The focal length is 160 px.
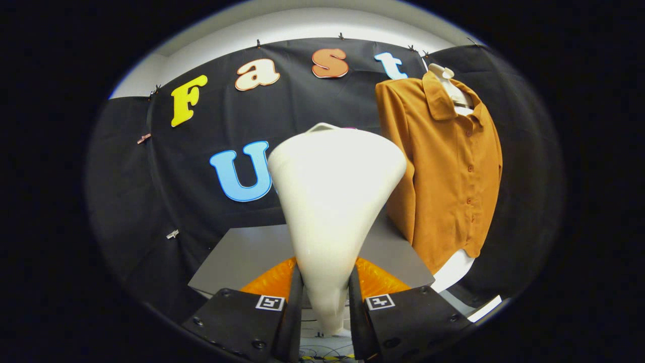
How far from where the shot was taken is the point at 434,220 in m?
0.297

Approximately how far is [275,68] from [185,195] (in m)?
0.972

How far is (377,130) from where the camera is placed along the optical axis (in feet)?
2.614

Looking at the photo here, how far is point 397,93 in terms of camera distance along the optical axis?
0.853 ft

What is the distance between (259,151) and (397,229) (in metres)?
0.719

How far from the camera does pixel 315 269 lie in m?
0.106

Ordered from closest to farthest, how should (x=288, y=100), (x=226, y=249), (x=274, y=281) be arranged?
(x=274, y=281)
(x=226, y=249)
(x=288, y=100)

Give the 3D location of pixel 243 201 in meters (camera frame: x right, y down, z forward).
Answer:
(-0.447, 0.081, 0.817)

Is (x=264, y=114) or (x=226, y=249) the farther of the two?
(x=264, y=114)

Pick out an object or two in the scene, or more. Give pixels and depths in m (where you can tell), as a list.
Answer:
- white garment steamer [332,201]
- grey tabletop [241,257]: 0.358 m
- orange-brown button-up shirt [448,166]: 0.270 m
- white mannequin form [446,76]

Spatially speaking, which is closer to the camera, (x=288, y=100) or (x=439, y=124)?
(x=439, y=124)

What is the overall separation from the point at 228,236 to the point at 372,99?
3.188ft

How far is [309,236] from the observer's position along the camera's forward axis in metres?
0.112

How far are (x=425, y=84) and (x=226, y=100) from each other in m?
0.877

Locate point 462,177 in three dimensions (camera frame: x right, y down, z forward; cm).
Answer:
(30.0, -2.7, 27.1)

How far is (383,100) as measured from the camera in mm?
279

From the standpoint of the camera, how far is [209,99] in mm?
600

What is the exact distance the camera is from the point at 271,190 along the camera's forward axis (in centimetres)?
82.8
